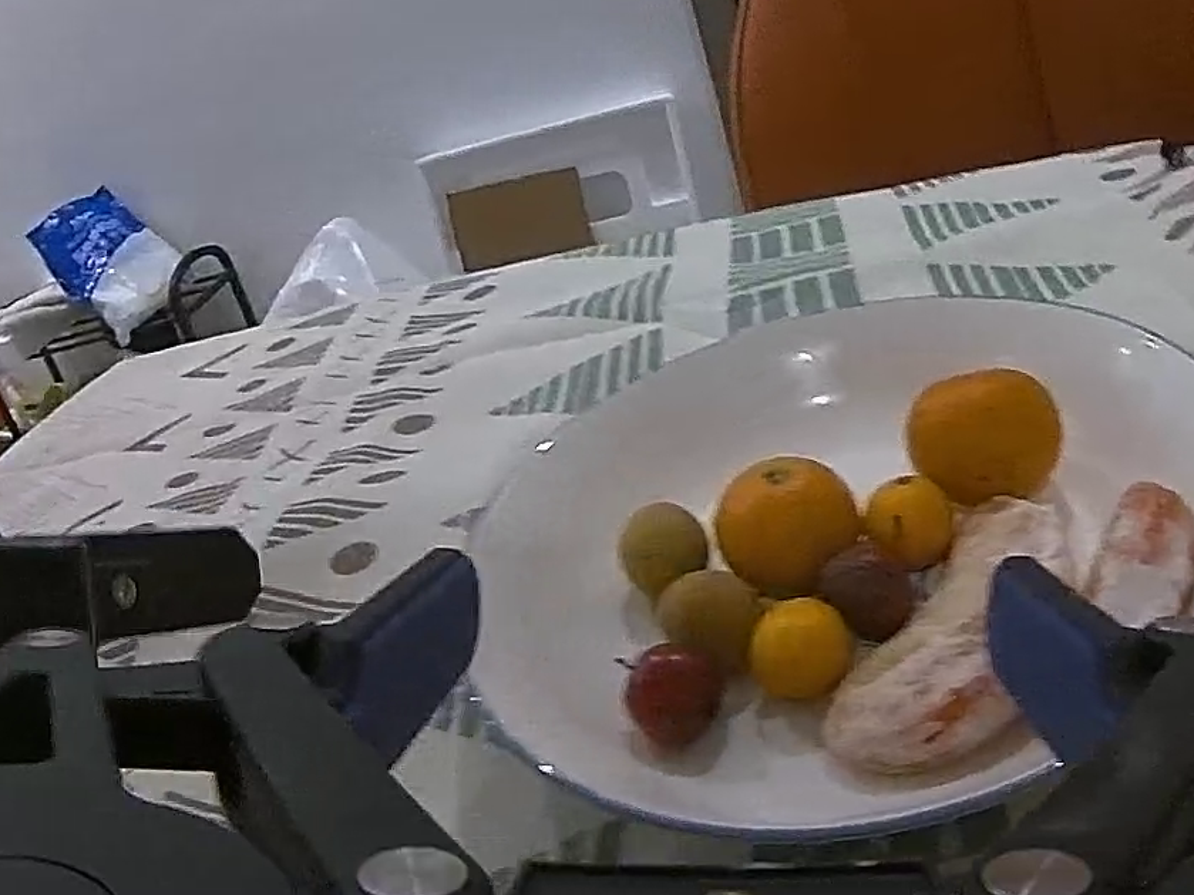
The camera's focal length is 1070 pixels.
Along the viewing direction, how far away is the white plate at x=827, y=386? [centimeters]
The white plate at x=827, y=386 sits about 33.6 cm away.

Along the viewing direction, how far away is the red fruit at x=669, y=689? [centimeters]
The red fruit at x=669, y=689 sits about 23.3 cm away.

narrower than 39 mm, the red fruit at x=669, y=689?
yes

